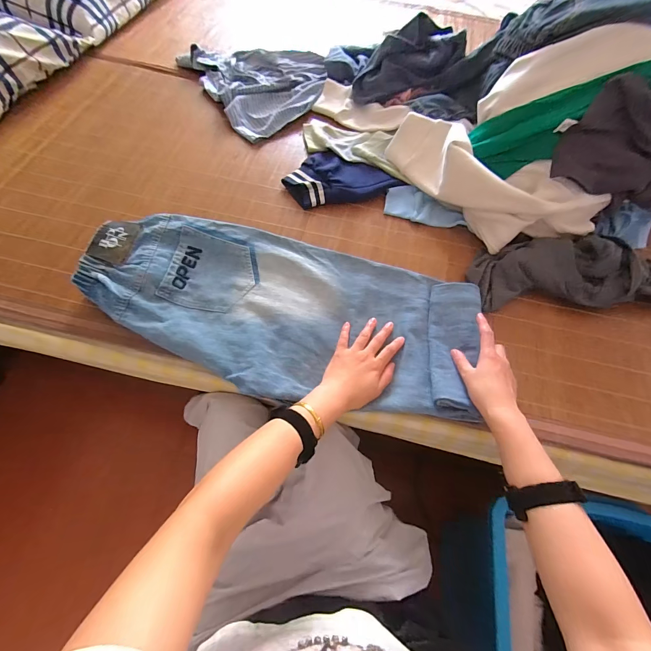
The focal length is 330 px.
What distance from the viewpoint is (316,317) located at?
0.539 m

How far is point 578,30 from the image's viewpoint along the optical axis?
0.535m

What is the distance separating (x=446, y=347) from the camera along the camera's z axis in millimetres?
526

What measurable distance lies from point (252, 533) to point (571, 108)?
804 millimetres

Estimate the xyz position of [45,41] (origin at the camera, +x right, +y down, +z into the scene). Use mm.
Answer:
(-630, -638, 740)

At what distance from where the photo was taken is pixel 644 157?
1.677ft

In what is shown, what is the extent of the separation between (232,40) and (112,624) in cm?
130.8

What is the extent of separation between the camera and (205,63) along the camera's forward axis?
0.843m

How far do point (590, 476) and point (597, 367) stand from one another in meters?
0.176

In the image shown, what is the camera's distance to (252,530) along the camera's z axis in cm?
44.7

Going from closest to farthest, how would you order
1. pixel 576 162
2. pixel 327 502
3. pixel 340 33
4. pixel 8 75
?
1. pixel 327 502
2. pixel 576 162
3. pixel 8 75
4. pixel 340 33

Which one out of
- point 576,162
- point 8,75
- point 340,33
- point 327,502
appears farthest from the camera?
point 340,33

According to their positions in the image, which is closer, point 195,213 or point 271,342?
point 271,342

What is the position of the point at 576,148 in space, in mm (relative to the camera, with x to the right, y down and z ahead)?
(416, -294, 546)

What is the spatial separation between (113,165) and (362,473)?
0.772 metres

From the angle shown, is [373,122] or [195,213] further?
[373,122]

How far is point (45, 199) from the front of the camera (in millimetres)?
629

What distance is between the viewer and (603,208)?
0.579 metres

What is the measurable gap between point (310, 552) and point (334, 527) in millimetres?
44

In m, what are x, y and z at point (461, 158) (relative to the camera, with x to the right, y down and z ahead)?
(0.246, -0.301, 0.595)

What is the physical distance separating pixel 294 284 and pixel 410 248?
25.0 cm

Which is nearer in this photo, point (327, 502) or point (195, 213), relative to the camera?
point (327, 502)

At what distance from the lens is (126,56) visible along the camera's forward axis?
33.14 inches
